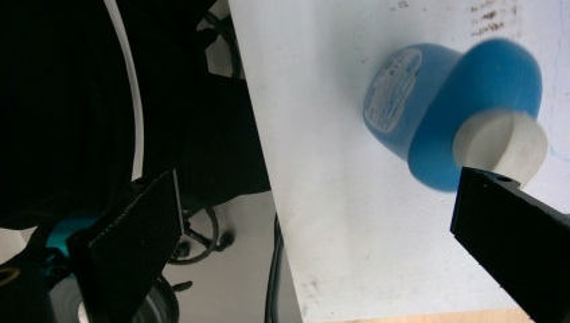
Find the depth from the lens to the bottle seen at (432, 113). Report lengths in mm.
149mm.
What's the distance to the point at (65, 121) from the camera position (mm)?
308mm.
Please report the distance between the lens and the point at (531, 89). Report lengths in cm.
13.2cm.
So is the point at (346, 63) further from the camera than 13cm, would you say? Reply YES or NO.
YES.
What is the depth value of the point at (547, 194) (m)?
0.322m.
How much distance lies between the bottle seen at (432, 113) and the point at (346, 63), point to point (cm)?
16.3cm.
